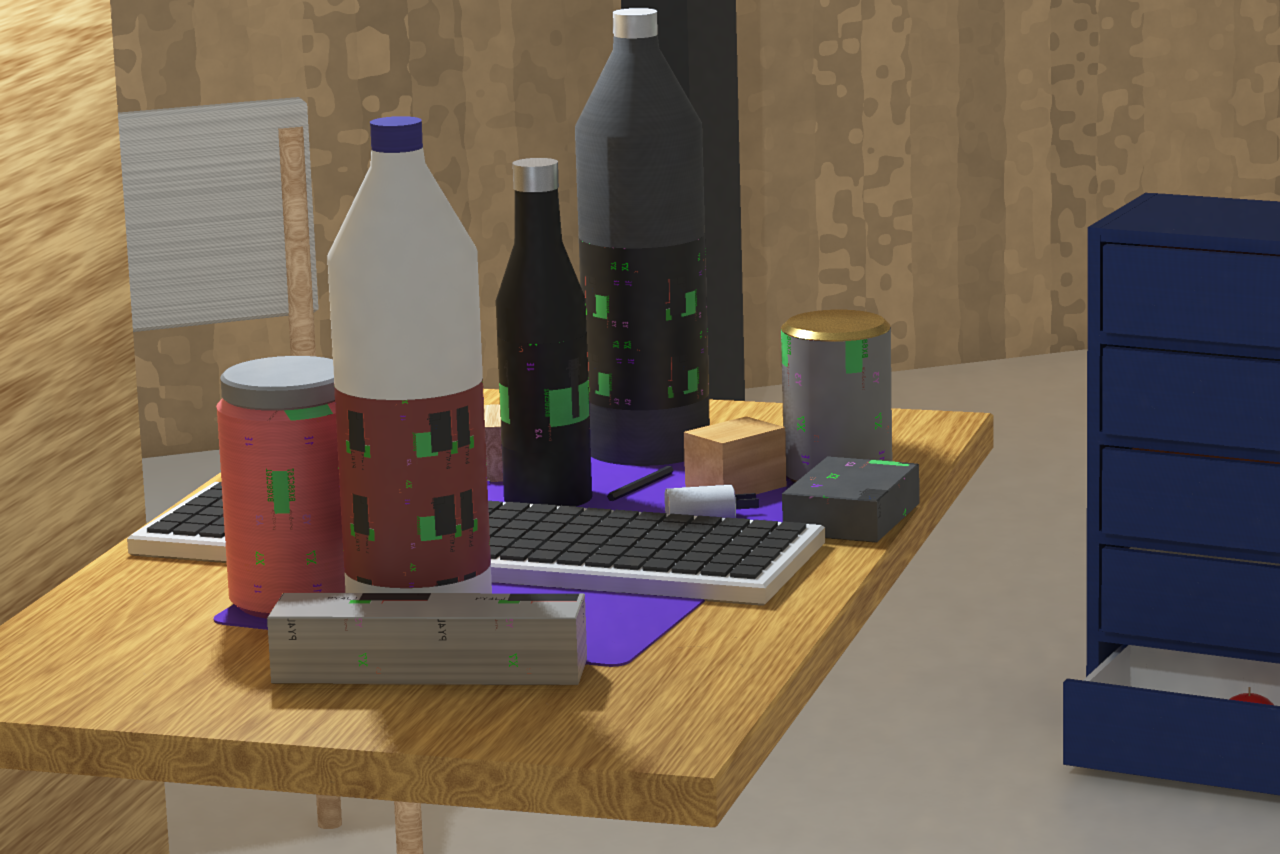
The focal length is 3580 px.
From where the picture was taken, pixel (632,410) is about 2.5 m away.
In camera coordinates, pixel (671,563) has a depth of 2.2 m.
The straight-line distance between the jar at (280,480) and the box at (853,497) is 0.4 m.
The straight-line distance between the bottle at (642,253) and pixel (357,491) is 0.4 m.
